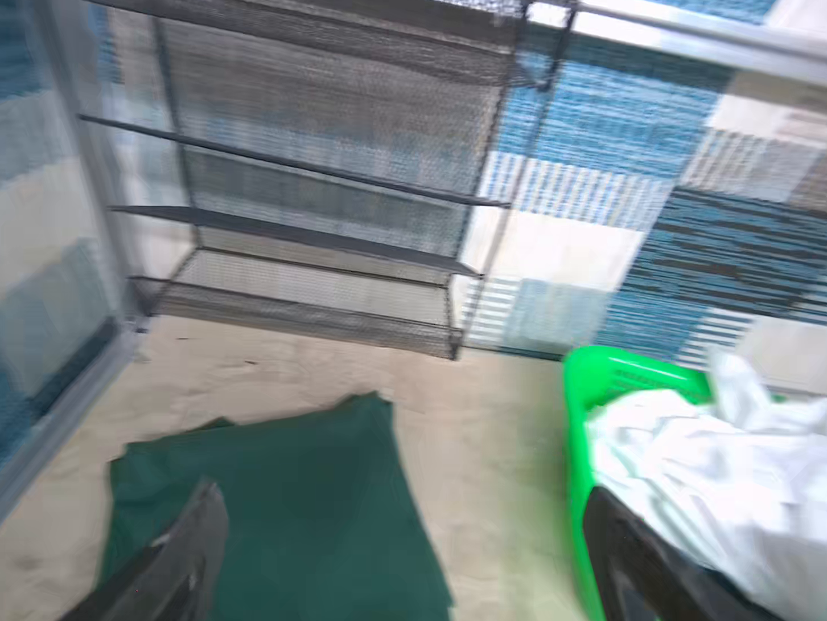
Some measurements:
If the image centre were the origin and the x-axis pointed left, would the green basket near (605, 372)'s x value be negative or positive?
Options: negative | positive
Answer: negative
Turned upside down by a half turn, would the image show the green basket near (605, 372) in its left half?
Options: yes | no
Answer: yes
